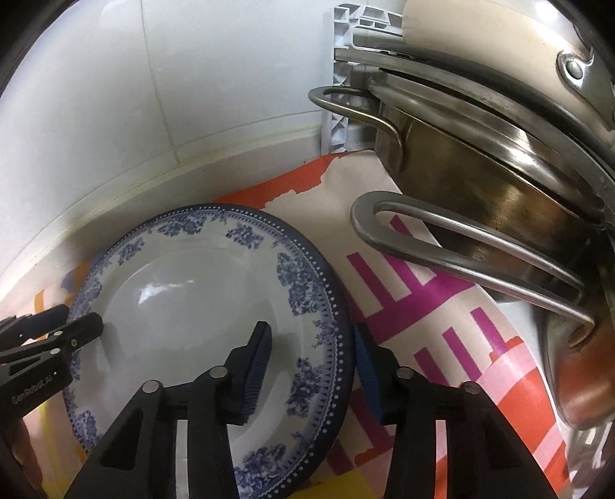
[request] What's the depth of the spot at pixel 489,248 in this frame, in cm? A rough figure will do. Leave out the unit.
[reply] 10
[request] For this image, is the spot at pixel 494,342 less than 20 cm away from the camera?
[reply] yes
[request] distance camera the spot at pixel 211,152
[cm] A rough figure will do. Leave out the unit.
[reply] 17
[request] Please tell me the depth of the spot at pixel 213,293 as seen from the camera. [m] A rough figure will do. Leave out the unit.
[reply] 0.14
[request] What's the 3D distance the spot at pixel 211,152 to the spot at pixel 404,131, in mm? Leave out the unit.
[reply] 148
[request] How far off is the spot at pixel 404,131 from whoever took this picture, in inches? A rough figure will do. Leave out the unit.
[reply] 4
